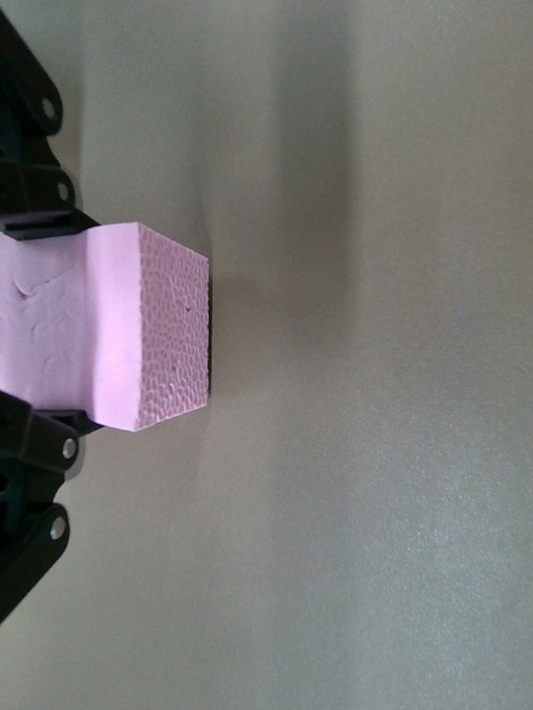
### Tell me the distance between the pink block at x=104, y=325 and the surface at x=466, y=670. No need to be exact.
0.18 m

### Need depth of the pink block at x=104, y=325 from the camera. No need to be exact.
0.12 m

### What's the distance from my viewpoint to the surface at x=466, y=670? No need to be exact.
0.16 m

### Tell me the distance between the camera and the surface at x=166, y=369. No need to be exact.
0.14 m

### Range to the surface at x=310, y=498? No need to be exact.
0.17 m

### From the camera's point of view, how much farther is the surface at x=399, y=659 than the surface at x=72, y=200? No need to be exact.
0.05 m

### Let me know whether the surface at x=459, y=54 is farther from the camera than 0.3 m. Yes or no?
no

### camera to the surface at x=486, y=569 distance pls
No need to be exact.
0.16 m

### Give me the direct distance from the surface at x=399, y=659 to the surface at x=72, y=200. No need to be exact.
0.20 m

